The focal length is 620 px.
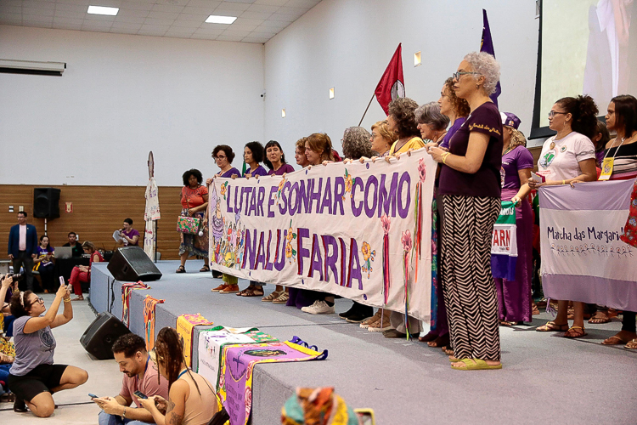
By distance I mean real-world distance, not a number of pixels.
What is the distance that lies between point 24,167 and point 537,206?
1054 cm

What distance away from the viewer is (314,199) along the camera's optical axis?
4289 mm

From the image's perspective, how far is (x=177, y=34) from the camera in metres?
12.9

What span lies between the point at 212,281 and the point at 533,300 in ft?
10.9

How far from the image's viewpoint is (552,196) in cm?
365

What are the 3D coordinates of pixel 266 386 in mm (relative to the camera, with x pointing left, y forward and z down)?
(211, 2482, 700)

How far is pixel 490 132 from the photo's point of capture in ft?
8.34

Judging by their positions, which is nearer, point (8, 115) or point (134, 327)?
point (134, 327)

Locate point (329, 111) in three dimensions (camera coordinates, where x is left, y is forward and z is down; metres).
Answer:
(-0.20, 10.55, -1.73)

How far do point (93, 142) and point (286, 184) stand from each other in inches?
358

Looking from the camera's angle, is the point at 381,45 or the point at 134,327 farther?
the point at 381,45

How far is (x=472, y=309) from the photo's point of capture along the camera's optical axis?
260cm

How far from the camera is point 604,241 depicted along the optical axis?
3373 millimetres

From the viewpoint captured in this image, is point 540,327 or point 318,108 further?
point 318,108

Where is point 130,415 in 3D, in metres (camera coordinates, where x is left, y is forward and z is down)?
(0.98, 3.20, 1.05)

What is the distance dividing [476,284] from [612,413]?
77 centimetres

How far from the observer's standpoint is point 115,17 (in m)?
11.7

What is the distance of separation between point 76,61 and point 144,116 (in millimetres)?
1697

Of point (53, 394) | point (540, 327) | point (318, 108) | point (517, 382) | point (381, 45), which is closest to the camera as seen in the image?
point (517, 382)

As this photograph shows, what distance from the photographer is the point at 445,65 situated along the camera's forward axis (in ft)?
24.6

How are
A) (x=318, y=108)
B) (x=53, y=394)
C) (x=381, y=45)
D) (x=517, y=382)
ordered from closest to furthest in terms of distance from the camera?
(x=517, y=382) → (x=53, y=394) → (x=381, y=45) → (x=318, y=108)

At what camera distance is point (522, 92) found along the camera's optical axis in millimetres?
6266

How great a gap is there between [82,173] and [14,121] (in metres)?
1.59
